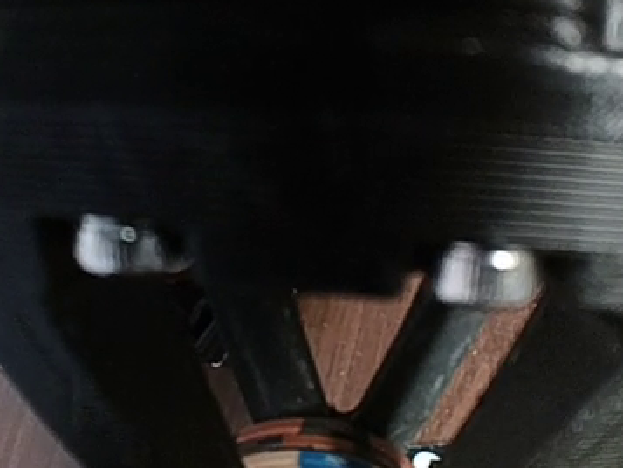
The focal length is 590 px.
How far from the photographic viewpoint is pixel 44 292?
0.037 metres

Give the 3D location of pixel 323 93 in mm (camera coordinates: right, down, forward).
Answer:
(1, -7, 30)

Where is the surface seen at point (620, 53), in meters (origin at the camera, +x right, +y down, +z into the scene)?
(0.017, -0.010, 0.028)

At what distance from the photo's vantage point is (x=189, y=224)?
0.033 meters

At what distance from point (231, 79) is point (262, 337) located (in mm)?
56

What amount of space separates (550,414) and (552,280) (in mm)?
13

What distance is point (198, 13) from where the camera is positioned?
1.15 inches

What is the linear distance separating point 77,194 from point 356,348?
21.9cm

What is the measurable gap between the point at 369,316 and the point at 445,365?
164 mm

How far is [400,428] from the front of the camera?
0.087m

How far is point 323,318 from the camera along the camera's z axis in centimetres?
25.4

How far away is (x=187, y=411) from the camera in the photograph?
1.82 inches

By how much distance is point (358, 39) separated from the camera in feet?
0.095

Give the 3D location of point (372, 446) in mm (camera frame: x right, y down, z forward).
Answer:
(9, 31, 82)

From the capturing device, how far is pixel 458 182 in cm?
3.1

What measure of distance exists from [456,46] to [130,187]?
0.020m

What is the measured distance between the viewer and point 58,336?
39mm

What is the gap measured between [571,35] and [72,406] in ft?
0.141
